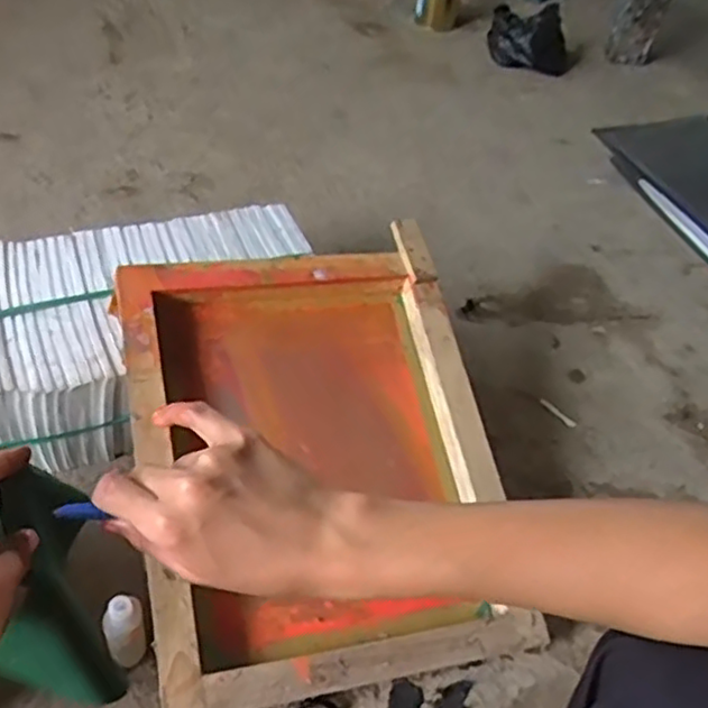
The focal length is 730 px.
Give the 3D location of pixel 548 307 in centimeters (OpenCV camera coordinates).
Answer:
(29.7, -7.0, 112.9)

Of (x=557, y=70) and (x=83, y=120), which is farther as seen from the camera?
(x=557, y=70)

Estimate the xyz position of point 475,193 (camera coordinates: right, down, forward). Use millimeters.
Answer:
(218, -289, 1339)

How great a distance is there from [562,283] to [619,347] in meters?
0.154

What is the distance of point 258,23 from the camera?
5.783 feet

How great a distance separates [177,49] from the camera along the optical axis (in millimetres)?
1629

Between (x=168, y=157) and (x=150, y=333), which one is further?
(x=168, y=157)

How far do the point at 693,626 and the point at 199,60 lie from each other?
5.139 feet

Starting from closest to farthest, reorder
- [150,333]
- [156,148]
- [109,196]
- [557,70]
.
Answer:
[150,333] → [109,196] → [156,148] → [557,70]

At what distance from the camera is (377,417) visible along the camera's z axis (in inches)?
31.66

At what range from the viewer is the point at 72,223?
1175 millimetres

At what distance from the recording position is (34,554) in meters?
0.353

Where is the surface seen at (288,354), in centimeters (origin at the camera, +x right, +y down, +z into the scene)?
(-7.2, 0.0, 80.3)

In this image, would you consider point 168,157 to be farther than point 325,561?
Yes

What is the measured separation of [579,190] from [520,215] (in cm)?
19.2

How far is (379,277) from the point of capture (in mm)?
859

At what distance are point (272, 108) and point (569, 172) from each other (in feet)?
1.991

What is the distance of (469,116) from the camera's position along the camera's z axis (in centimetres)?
156.6

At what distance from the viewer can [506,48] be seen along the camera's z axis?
1721 mm

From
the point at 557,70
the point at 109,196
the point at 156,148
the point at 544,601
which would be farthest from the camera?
the point at 557,70

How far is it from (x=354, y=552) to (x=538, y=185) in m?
1.178

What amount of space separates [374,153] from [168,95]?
0.436 meters

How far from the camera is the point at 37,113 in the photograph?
135.6 centimetres
